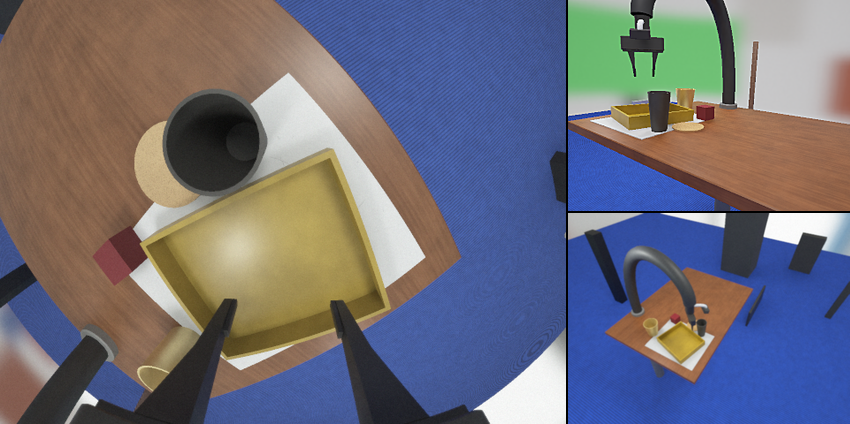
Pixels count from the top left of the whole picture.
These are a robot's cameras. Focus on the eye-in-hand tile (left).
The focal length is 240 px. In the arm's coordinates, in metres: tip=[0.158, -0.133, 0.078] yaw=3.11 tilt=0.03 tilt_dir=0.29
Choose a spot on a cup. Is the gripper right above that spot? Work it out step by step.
Cup: at (213, 142)
Spot straight below the gripper: (288, 216)
Offset right in the picture ~ -0.069 m
Offset up in the picture ~ 0.079 m
Picture right, in the arm's axes = (cos(yaw), sin(yaw)) = (cos(3.11), sin(3.11)) = (-1.000, 0.032)
Picture up, in the arm's axes = (-sin(yaw), cos(yaw)) = (-0.032, -1.000)
Move = offset right * picture right + offset up * picture up = -0.069 * (-1.000, 0.032) + 0.079 * (-0.032, -1.000) = (0.066, -0.081) m
New position = tip + move = (0.158, -0.133) + (0.066, -0.081) = (0.224, -0.214) m
Distance to move = sqrt(0.066**2 + (-0.081)**2) = 0.104 m
Lined up (within 0.02 m)? 0.104 >= 0.02, so no
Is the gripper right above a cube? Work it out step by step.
Cube: at (120, 255)
Spot straight below the gripper: (288, 216)
Offset right in the picture ~ -0.192 m
Offset up in the picture ~ -0.038 m
Picture right, in the arm's axes = (cos(yaw), sin(yaw)) = (cos(3.11), sin(3.11)) = (-1.000, 0.032)
Picture up, in the arm's axes = (-sin(yaw), cos(yaw)) = (-0.032, -1.000)
Move = offset right * picture right + offset up * picture up = -0.192 * (-1.000, 0.032) + (-0.038) * (-0.032, -1.000) = (0.193, 0.032) m
New position = tip + move = (0.158, -0.133) + (0.193, 0.032) = (0.351, -0.101) m
Distance to move = sqrt(0.193**2 + 0.032**2) = 0.196 m
Lined up (within 0.02 m)? 0.196 >= 0.02, so no
